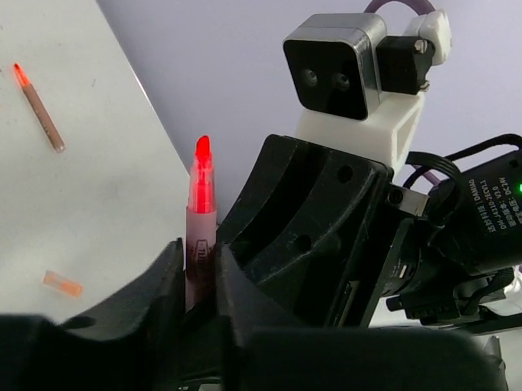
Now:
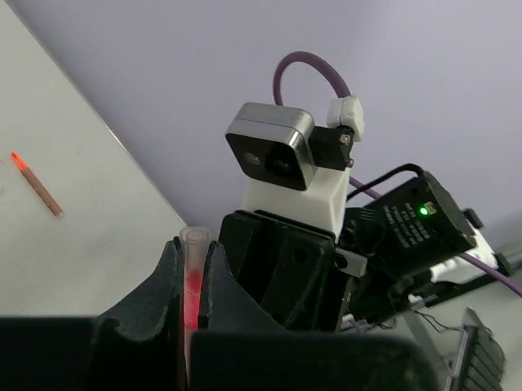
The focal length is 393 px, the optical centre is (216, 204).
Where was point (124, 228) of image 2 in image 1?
[131, 179]
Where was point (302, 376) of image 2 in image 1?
on the gripper
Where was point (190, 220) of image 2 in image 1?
hidden
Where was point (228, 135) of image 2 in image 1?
moved
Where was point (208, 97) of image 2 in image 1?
[250, 49]
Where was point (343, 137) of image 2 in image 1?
moved
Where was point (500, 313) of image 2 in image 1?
[513, 344]
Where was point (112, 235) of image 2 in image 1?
[116, 184]
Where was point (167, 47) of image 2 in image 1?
out of view
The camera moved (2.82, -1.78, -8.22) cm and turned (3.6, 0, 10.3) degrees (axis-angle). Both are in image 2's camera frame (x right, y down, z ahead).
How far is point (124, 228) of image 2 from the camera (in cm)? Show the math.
Same point in image 1: (131, 179)
Lens distortion: small
Without the rotation = (131, 179) rotated by (-3.6, 0, -10.3) degrees = (130, 219)
Shift in y = 219 − 228 = -9 px, too small to triangulate
Depth by eye ≈ 63.8 cm
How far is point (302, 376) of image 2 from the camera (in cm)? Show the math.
Same point in image 1: it moves with the camera, so can't triangulate
Depth by eye ≈ 3.3 cm
